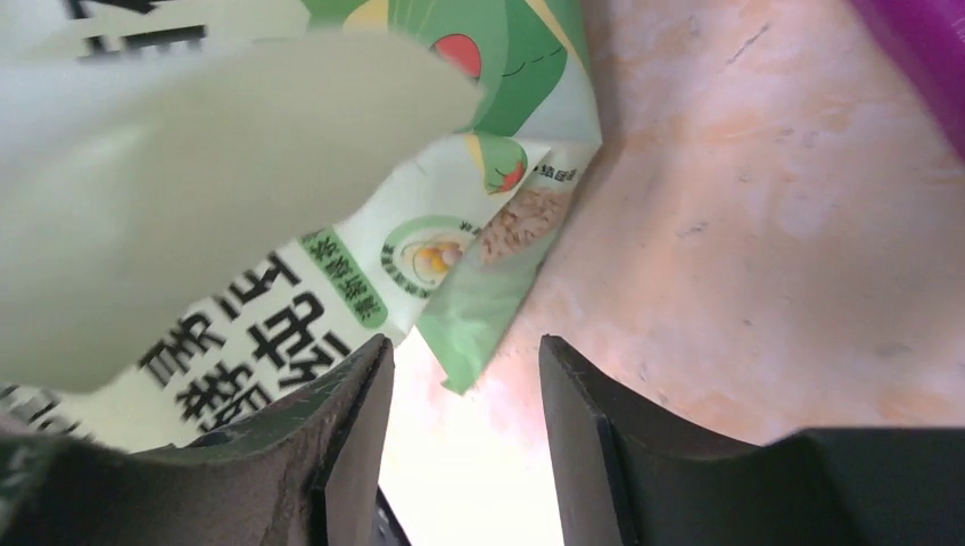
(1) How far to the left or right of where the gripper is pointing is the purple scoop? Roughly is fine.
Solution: right: 0.09m
